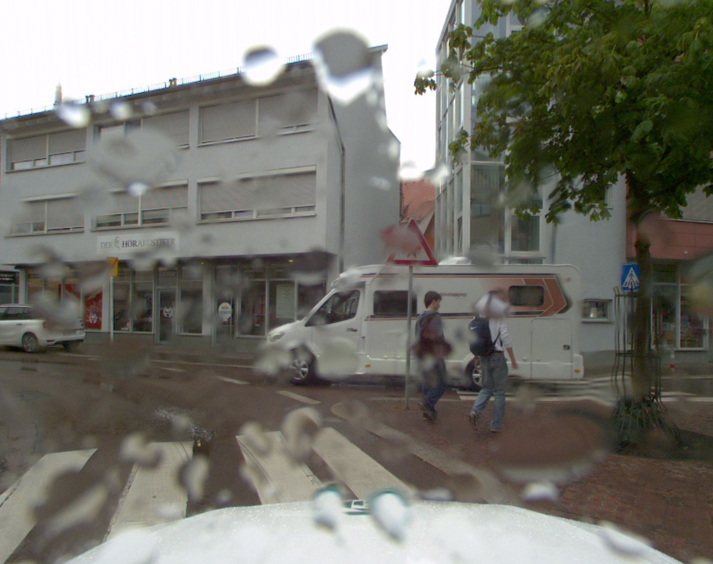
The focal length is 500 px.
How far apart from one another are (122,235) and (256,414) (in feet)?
46.3

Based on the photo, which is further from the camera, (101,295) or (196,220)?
(101,295)

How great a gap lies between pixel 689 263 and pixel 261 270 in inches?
578

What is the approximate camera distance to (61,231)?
20.3 metres

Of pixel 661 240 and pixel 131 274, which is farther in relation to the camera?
pixel 131 274

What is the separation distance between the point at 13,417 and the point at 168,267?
1392cm

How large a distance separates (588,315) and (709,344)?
9.96 m

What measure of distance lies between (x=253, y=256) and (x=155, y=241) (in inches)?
155

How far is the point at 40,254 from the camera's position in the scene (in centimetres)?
2052

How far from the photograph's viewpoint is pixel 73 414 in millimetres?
7405

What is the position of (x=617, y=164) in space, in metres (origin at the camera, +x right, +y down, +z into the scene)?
(2.67, -1.18, 5.17)

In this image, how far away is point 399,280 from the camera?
420 inches

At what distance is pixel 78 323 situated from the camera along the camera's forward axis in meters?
17.7

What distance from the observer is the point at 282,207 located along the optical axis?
16.7m

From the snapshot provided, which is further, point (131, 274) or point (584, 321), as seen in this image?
point (131, 274)

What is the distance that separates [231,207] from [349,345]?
8687 mm

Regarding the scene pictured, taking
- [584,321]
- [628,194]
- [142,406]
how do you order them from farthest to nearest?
[584,321]
[142,406]
[628,194]

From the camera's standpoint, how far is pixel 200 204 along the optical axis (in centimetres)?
1789

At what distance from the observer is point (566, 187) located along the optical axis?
7.25 meters

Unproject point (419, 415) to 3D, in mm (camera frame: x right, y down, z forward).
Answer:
(885, 1875, 6983)

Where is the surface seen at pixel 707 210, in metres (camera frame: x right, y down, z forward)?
(11.29, -2.25, 16.23)

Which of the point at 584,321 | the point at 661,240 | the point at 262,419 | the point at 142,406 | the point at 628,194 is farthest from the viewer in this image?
the point at 661,240

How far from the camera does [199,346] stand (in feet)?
60.5
